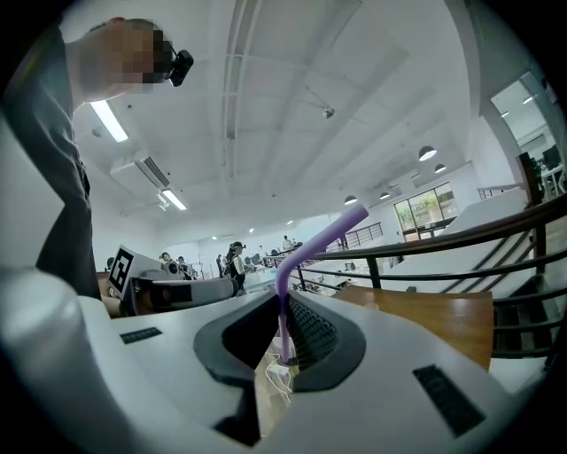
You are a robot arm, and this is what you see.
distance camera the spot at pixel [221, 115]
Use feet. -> 6
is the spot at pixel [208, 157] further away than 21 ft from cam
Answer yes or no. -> no
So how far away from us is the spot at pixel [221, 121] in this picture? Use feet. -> 6
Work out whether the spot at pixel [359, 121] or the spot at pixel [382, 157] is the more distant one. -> spot at pixel [382, 157]
